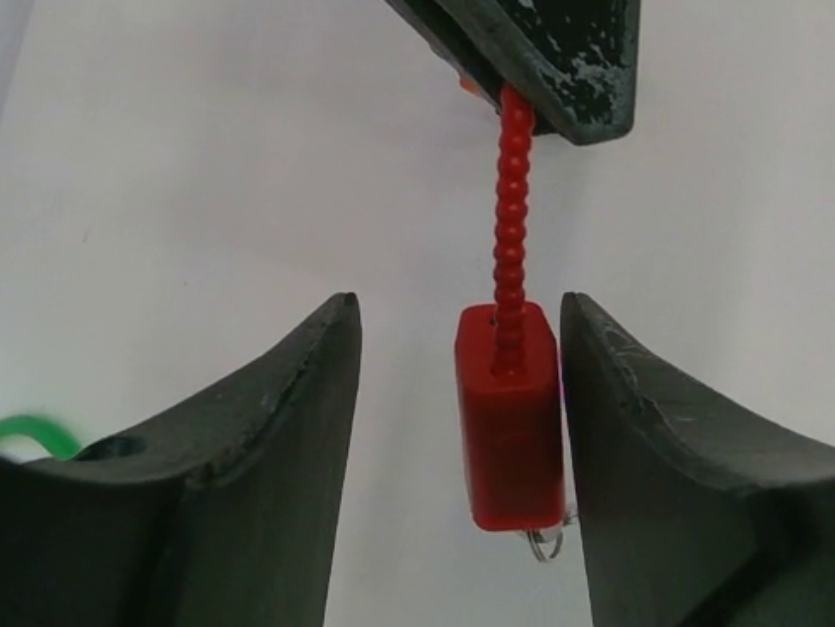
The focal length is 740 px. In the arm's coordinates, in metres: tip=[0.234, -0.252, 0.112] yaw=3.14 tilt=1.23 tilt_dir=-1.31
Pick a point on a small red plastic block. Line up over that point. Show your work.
Small red plastic block: at (509, 400)
Where the gripper would land: (654, 342)
Error right in the image ≈ 0.021 m (as if seen from straight overhead; perspective puts the point's pixel left of the landing spot)
Error up in the image ≈ -0.019 m
Image right, in the arm's axes = (cos(yaw), sin(yaw)) = (cos(3.14), sin(3.14)) = (-1.000, 0.002)
Image up, in the arm's axes = (-sin(yaw), cos(yaw)) = (-0.002, -1.000)
Move = error right * image right + error up * image up = 0.021 * (-1.000, 0.002) + (-0.019) * (-0.002, -1.000) = (-0.021, 0.019) m
Goal = tip + move = (0.234, -0.252) + (-0.021, 0.019) = (0.213, -0.233) m
Length of the move = sqrt((-0.021)^2 + 0.019^2) = 0.028 m
Lined up before moving (within 0.02 m)? 0.028 >= 0.02, so no
